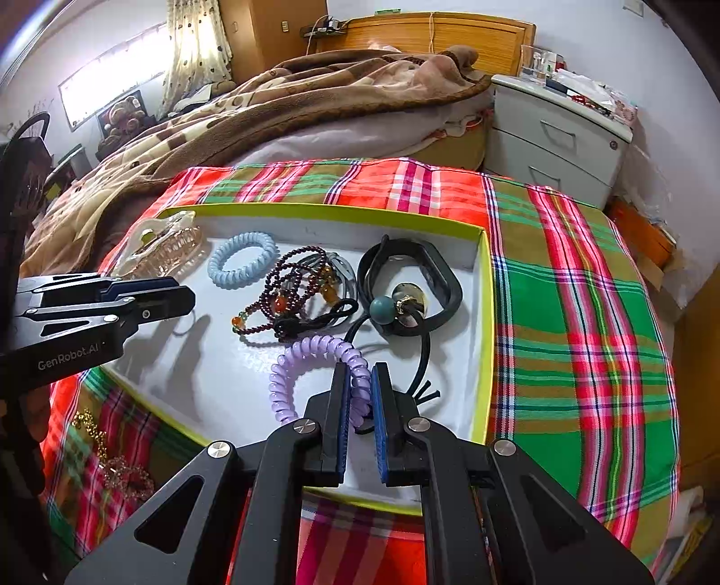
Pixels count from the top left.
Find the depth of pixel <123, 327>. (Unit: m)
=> 0.100m
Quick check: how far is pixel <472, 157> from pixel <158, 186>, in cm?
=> 78.9cm
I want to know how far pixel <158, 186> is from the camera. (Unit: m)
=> 0.355m
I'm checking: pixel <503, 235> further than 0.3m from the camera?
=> nope
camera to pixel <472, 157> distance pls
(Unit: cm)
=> 68.6cm
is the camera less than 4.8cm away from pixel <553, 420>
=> nope
